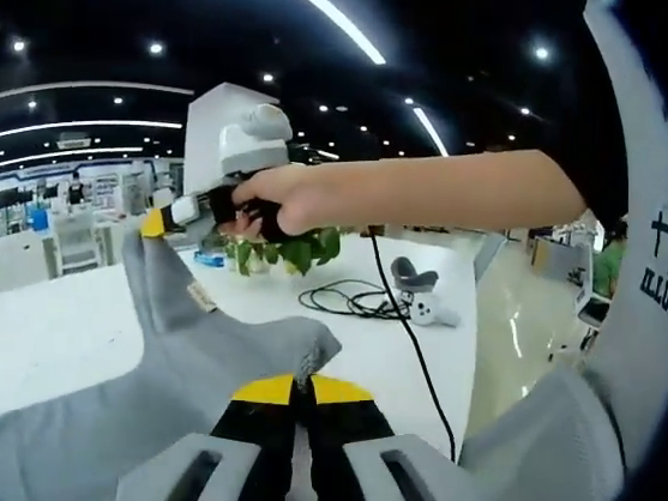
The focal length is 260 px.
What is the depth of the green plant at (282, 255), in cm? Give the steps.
True size ≈ 30.0 cm
Edge pixels: (236, 262), (340, 248)
Size in pixels = √((340 - 236)² + (262 - 248)²) = 105 px
Distance = focal length × true size / size in pixels = 260 × 30.0 / 105 = 74.3 cm
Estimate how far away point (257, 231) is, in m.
0.243
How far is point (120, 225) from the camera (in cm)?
202.0
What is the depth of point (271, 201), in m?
0.233
